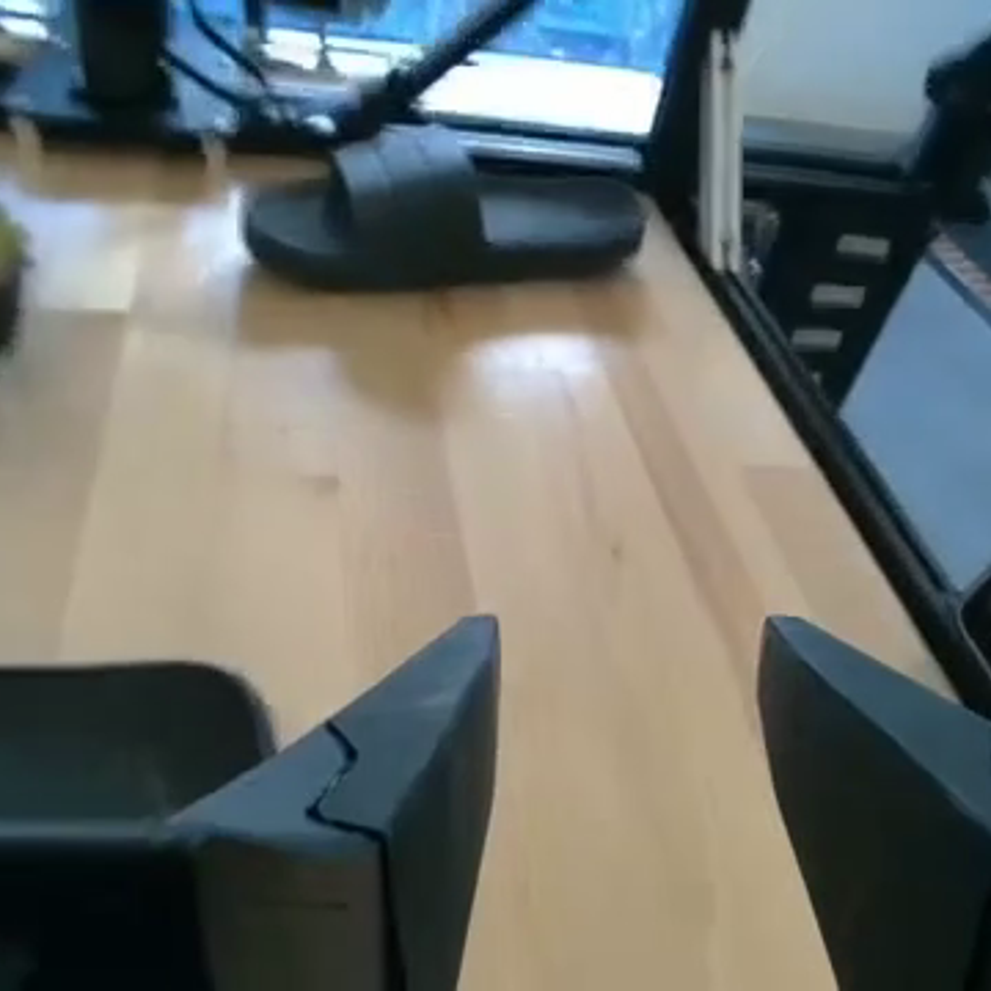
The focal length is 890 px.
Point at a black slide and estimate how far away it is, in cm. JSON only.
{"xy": [408, 221], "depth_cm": 45.9}
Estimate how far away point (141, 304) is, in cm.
43.2
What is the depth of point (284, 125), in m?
0.57
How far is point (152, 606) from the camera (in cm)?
30.4
